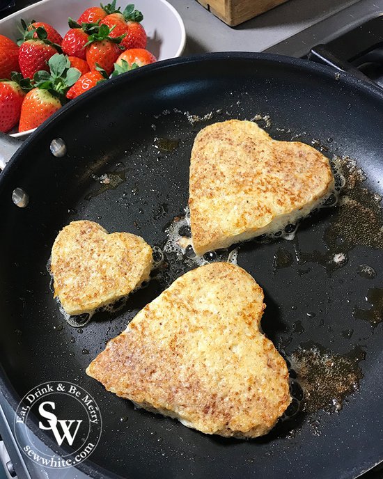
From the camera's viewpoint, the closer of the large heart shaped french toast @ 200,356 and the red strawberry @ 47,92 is the large heart shaped french toast.
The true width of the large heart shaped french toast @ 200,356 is 0.088 m.
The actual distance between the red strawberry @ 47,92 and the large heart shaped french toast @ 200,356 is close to 0.213 m.
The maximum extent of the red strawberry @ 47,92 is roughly 0.055 m.
